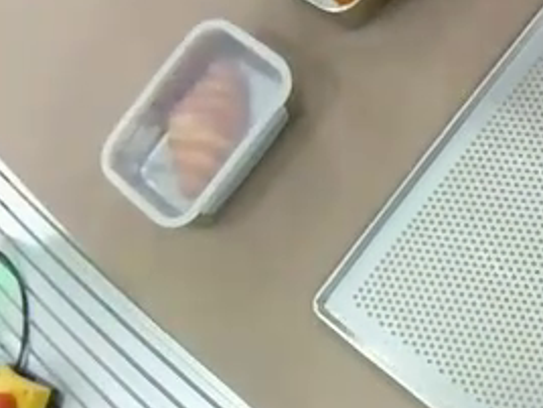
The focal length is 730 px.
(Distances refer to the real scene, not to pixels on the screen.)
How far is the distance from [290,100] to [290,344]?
0.788ft

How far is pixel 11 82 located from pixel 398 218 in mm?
526

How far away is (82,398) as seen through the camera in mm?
908

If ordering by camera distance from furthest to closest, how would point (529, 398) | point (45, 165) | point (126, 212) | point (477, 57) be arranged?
point (45, 165) > point (126, 212) > point (477, 57) > point (529, 398)

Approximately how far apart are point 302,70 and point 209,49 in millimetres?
97

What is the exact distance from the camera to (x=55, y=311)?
37.42 inches

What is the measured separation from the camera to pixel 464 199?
0.648 meters

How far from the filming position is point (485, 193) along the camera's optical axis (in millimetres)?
642

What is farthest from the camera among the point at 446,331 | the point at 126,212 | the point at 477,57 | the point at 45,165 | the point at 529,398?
the point at 45,165

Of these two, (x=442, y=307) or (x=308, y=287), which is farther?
(x=308, y=287)

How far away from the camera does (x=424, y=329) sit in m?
0.634

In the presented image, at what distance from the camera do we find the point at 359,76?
2.348ft

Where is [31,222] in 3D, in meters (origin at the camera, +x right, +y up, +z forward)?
(-0.339, -0.020, 1.000)

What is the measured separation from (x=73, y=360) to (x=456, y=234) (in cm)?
53.9

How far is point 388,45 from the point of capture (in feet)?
2.339

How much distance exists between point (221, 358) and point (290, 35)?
1.093ft

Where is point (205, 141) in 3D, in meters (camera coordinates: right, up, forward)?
(-0.067, 0.063, 0.734)

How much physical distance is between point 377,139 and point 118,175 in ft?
0.840

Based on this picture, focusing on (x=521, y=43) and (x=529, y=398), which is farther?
(x=521, y=43)

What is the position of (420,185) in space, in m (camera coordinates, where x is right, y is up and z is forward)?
(0.136, 0.018, 0.665)

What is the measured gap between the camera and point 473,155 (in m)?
0.654

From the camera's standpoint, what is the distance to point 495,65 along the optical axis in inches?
26.18
